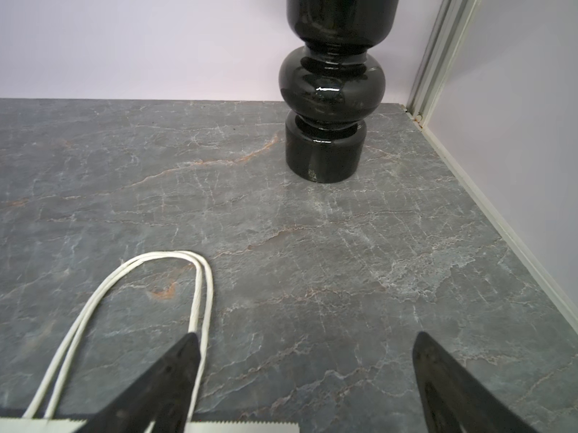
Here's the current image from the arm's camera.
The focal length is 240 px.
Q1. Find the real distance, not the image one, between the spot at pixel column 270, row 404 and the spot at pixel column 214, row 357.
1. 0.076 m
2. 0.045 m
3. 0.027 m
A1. 2. 0.045 m

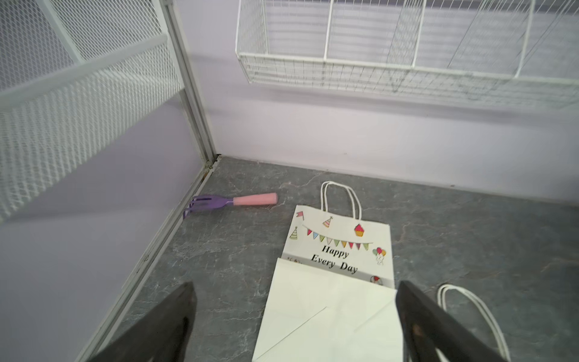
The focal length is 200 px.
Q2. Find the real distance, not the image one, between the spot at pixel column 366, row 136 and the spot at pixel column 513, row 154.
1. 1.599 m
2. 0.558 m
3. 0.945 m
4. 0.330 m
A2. 4. 0.330 m

